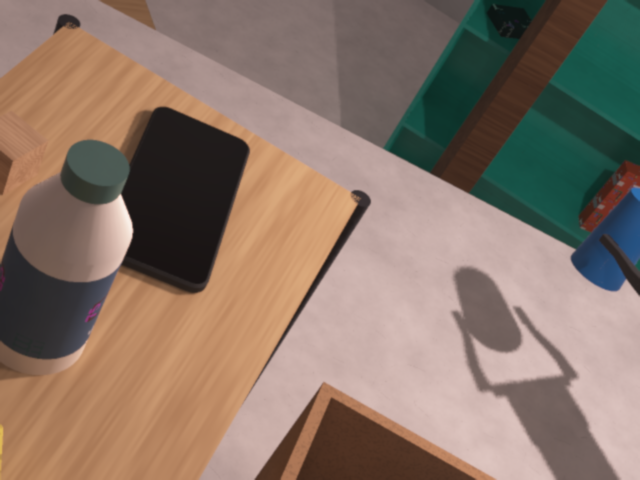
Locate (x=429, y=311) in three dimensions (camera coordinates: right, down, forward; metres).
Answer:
(0.136, 0.089, 1.363)

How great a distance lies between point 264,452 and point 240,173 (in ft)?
1.495

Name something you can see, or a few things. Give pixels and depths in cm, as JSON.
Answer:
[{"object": "phone", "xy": [181, 197], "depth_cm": 71.3}]

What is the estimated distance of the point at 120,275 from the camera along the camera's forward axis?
0.661 metres

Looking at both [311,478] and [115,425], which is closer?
[115,425]

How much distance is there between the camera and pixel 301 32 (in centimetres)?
292.9

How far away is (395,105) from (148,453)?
92.88 inches

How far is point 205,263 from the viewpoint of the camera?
2.242 ft

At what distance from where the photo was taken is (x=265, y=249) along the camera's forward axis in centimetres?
72.5

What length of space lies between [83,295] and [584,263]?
0.800m

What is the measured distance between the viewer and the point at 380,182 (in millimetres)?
1492

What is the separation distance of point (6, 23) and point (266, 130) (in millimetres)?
358

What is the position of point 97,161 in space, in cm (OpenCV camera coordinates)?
(-10.5, -3.7, 51.9)

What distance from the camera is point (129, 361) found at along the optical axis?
0.622 m

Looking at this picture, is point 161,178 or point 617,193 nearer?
point 161,178

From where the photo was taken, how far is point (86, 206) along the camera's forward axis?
1.706 ft

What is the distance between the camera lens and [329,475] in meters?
0.976

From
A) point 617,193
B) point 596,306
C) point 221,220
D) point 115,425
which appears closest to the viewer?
point 115,425
